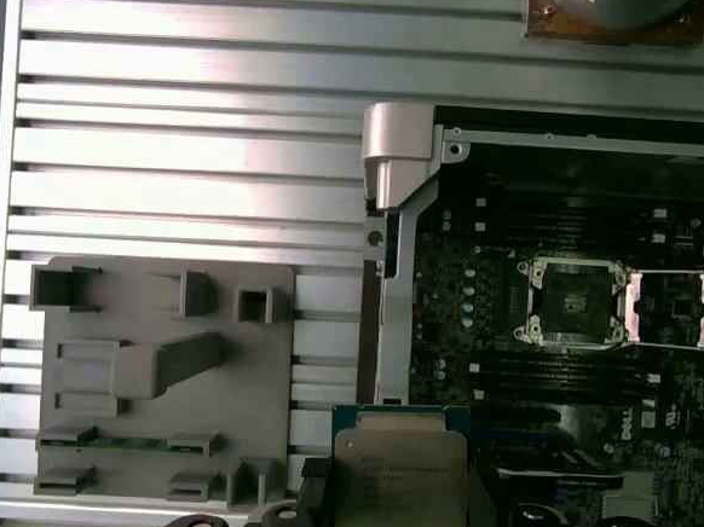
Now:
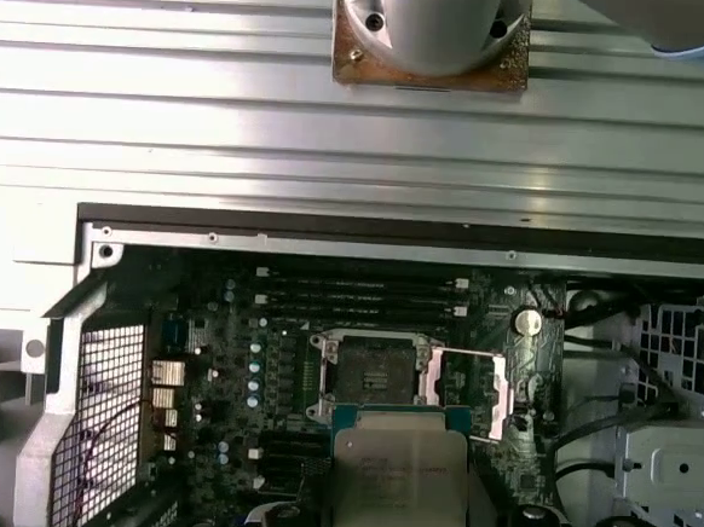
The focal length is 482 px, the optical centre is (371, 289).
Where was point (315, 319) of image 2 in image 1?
[520, 248]
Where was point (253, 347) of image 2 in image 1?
[468, 272]
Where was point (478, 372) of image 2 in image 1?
[667, 296]
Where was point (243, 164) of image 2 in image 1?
hidden
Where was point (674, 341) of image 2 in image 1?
out of view
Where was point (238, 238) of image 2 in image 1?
[572, 138]
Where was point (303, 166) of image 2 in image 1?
hidden
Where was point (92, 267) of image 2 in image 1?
[442, 163]
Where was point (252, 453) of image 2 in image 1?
[472, 367]
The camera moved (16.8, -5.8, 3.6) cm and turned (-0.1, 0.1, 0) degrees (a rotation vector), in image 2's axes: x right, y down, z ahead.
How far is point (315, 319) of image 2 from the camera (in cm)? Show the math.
Same point in image 1: (520, 248)
Lens distortion: small
With the camera's turn undone = (520, 248) rotated by (0.1, -0.1, 0) degrees = (519, 247)
Shift in x = 519 − 315 = 204 px
Pixels from centre = 519 − 371 = 148 px
Depth = (focal length × move right − pixels from centre × move ahead) / shift = (482 × 16.8 − 148 × 3.6) / 204 = (8097.6 − 532.8) / 204 = 7564.8 / 204 = 37.1 cm
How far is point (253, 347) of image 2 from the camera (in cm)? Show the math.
Same point in image 1: (468, 272)
Lens distortion: small
With the camera's turn undone = (468, 272) rotated by (0.1, -0.1, 0) degrees = (467, 271)
Shift in x = 467 − 253 = 214 px
Pixels from centre = 467 − 371 = 96 px
Depth = (focal length × move right − pixels from centre × move ahead) / shift = (482 × 16.8 − 96 × 3.6) / 214 = (8097.6 − 345.6) / 214 = 7752 / 214 = 36.2 cm
